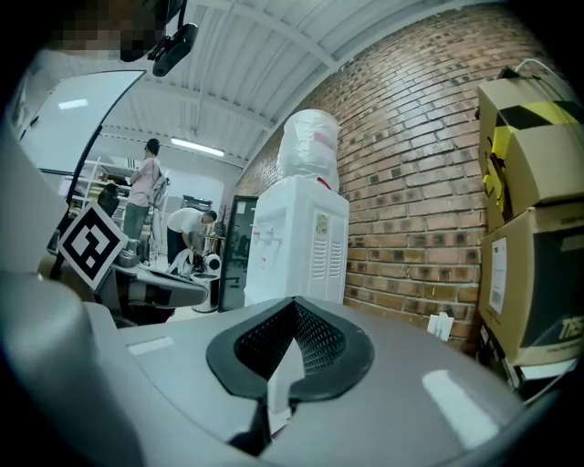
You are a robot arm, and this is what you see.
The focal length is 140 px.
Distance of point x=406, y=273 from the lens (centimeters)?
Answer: About 42.5 centimeters.
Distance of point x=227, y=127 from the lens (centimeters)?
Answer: About 228.5 centimeters.
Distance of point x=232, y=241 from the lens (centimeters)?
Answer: About 108.5 centimeters.
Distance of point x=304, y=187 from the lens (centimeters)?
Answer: About 39.1 centimeters.
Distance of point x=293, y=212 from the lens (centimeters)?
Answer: About 36.1 centimeters.
